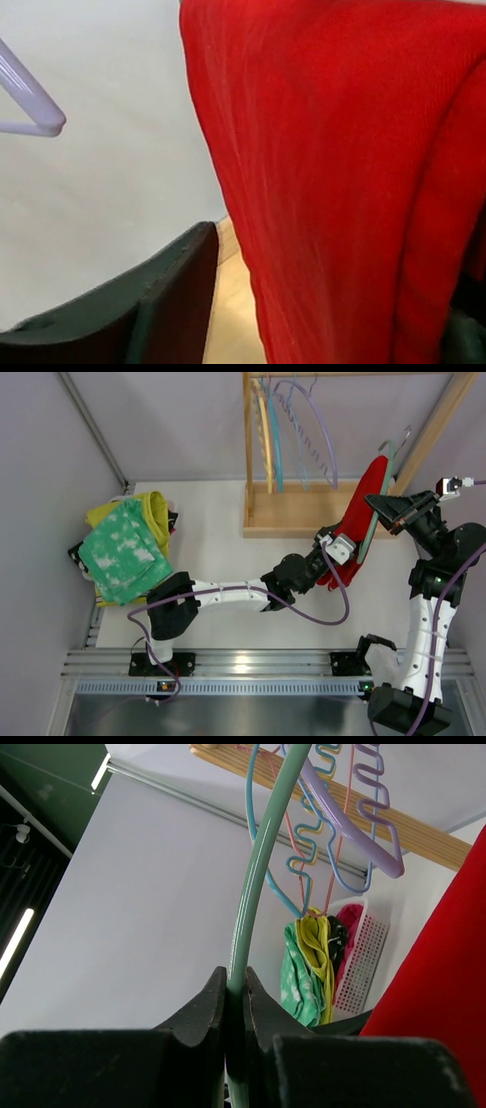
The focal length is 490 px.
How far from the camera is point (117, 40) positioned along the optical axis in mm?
607

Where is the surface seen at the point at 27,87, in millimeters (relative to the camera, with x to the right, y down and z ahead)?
(-79, -35, 185)

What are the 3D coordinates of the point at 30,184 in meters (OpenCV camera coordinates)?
(-0.251, 0.003, 0.601)

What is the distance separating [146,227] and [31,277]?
0.508ft

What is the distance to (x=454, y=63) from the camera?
0.074 meters

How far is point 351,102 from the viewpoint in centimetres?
9.2

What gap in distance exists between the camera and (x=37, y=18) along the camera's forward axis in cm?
55.3

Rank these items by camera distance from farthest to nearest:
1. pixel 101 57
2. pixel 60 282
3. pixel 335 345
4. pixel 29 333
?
pixel 60 282 > pixel 101 57 > pixel 335 345 > pixel 29 333

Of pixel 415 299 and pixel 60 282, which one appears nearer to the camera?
pixel 415 299

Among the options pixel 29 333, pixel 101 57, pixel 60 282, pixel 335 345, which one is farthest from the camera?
pixel 60 282

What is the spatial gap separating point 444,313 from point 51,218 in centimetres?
61.0

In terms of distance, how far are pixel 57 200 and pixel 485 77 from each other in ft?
2.013

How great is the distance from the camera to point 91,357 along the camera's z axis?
2.50 inches

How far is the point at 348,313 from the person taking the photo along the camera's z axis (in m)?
0.095

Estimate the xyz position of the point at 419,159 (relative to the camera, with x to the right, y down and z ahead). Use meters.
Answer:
(0.029, -0.004, 0.077)

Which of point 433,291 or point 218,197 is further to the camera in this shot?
point 218,197

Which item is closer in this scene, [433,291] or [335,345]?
[433,291]

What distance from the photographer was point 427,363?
0.272 ft

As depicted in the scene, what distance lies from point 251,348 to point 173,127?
0.319m

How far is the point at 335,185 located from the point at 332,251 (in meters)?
0.014

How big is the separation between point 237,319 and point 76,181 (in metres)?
0.265

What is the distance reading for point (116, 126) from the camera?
63.7 centimetres

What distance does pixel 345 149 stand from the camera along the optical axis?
0.093 m
